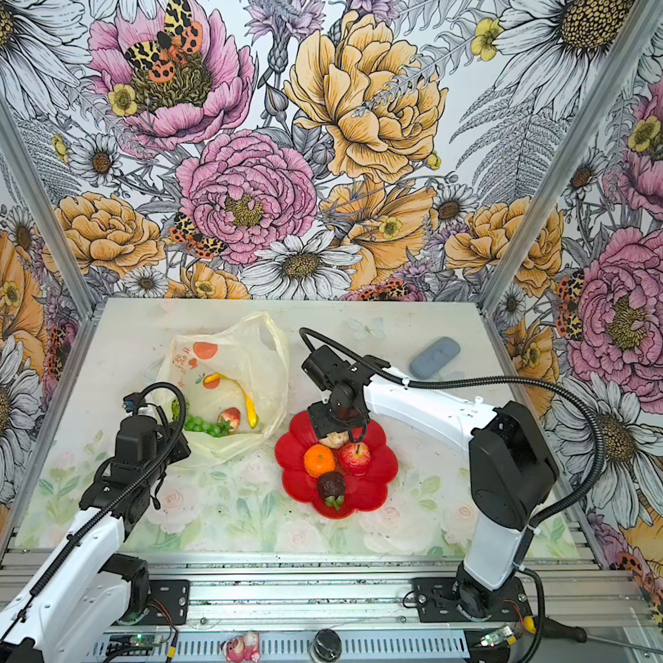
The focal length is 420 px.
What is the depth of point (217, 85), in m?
0.837
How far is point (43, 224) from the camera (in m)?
1.021
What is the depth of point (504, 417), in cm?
52.2
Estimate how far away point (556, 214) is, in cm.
98.5
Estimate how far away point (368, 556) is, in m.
0.822
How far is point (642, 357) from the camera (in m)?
0.766
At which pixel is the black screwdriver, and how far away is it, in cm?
(564, 631), 70.7 cm
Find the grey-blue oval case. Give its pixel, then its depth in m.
(427, 362), 1.069 m
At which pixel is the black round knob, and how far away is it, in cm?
(327, 645), 62.8 cm
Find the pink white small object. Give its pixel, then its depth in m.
(247, 648), 0.686 m
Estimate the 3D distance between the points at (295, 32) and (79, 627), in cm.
100.6
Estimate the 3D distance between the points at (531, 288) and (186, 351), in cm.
89.1
